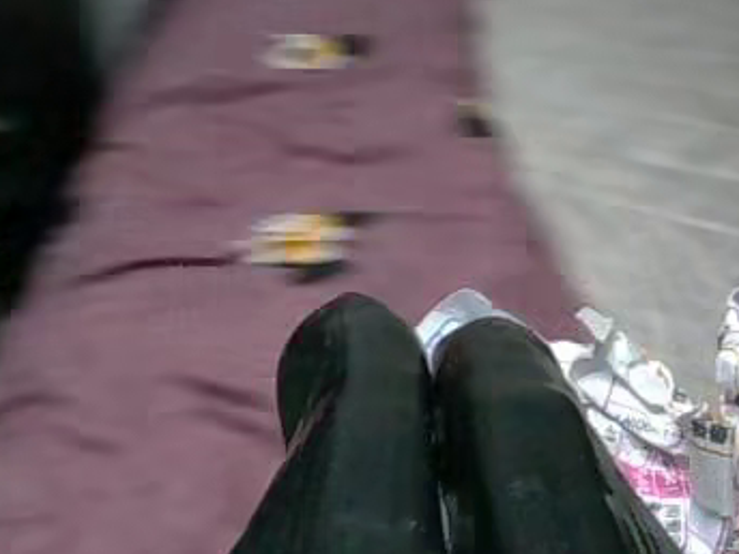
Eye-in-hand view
<question>How far is the spot at pixel 239,432 from where the picture was taken? (in centimeters) Roughly is fine.</question>
<answer>56 centimeters.</answer>
<question>How far is the spot at pixel 458,200 from where the picture was taken? (in centimeters) Roughly is fine.</question>
<answer>80 centimeters.</answer>
<question>How far is the spot at pixel 703,198 from where the picture was taken? (in centimeters) Roughly is fine.</question>
<answer>80 centimeters.</answer>
<question>How far is the spot at pixel 632,512 from where the picture was taken? (in centimeters) Roughly is fine.</question>
<answer>7 centimeters.</answer>
<question>How far is the spot at pixel 157,509 from where the picture was taken? (in centimeters) Roughly is fine.</question>
<answer>52 centimeters.</answer>
<question>How far is the spot at pixel 241,282 from where the picture was taken? (in centimeters) Roughly is fine.</question>
<answer>73 centimeters.</answer>
